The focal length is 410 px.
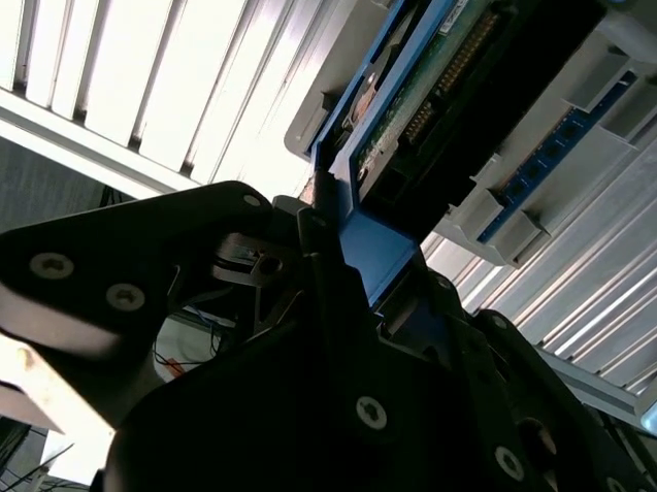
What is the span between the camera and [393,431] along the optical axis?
0.204 feet

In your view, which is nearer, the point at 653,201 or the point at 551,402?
the point at 551,402

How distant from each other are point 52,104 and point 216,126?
0.370 feet

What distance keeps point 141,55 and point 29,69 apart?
0.077 m

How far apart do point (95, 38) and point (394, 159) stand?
0.241 metres

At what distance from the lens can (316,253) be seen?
0.098 meters

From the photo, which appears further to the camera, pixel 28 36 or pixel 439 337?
pixel 28 36

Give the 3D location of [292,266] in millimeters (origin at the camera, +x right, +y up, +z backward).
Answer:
(-10, -6, -110)

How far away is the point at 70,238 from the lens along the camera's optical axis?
0.074 m

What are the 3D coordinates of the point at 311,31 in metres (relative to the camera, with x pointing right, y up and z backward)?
(-0.010, 0.132, -0.250)

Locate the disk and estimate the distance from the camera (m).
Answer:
(412, 113), 0.110 m

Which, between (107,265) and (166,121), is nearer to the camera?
(107,265)

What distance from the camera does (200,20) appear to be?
0.809 ft

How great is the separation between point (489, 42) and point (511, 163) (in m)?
0.211

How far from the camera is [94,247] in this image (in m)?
0.075

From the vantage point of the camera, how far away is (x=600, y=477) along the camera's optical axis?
77 mm

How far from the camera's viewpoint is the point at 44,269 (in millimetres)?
67

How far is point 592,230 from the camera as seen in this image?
1.052 feet
